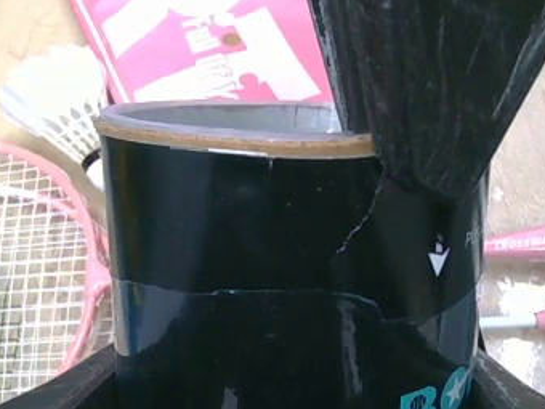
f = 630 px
Which object lies further away from the lens, point (403, 387) or point (58, 225)? point (58, 225)
does the camera sit more than 1.6 in from point (444, 28)
Return a boolean. true
If I drew a straight line from point (39, 100) to point (444, 28), how long would it be (inches)? 13.3 in
distance from camera to point (39, 100) (inches)? 14.6 in
Which one is farther, camera-wise: point (117, 318) or point (420, 252)? point (117, 318)
